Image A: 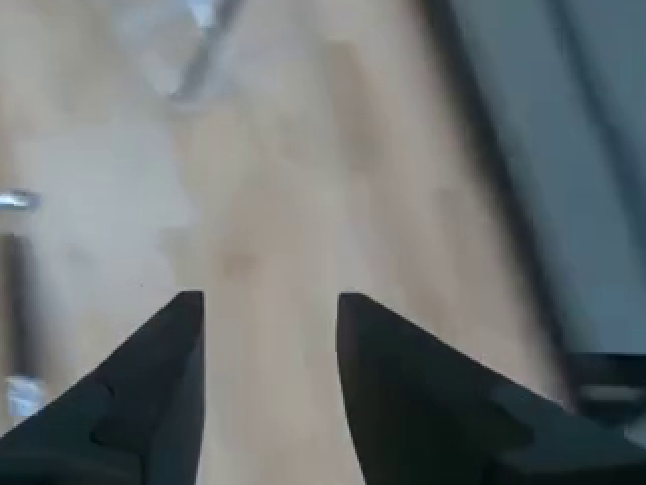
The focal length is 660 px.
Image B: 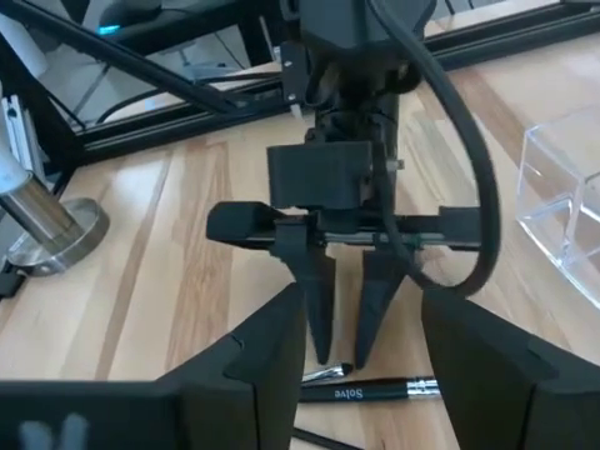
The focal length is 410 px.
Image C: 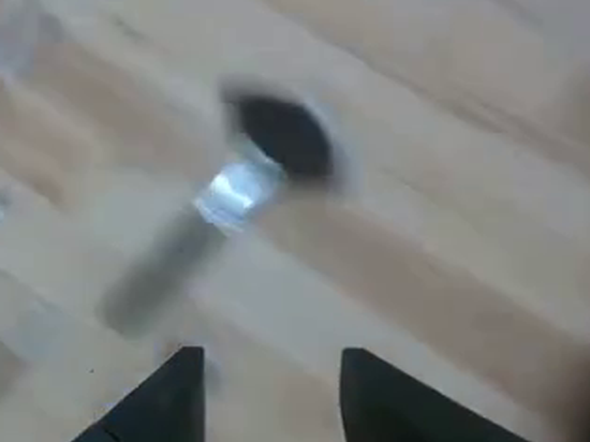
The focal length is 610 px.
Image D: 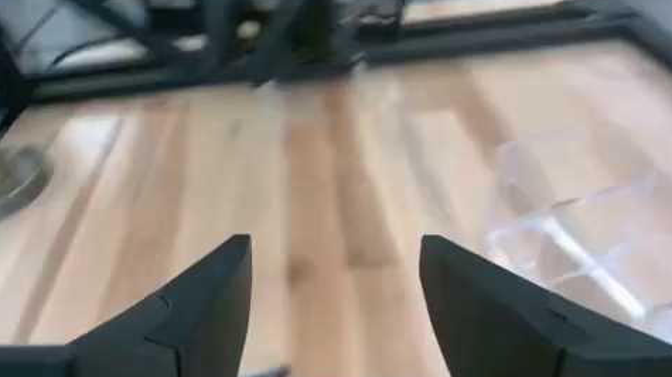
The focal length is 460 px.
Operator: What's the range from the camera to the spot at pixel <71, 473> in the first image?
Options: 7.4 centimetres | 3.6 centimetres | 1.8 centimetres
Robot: 3.6 centimetres
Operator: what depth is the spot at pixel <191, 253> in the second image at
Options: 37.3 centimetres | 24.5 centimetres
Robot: 37.3 centimetres
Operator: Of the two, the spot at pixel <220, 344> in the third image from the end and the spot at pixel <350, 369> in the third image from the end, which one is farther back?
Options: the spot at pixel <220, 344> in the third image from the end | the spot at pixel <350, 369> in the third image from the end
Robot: the spot at pixel <350, 369> in the third image from the end
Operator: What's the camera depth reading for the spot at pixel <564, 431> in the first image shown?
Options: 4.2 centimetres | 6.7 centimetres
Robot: 6.7 centimetres
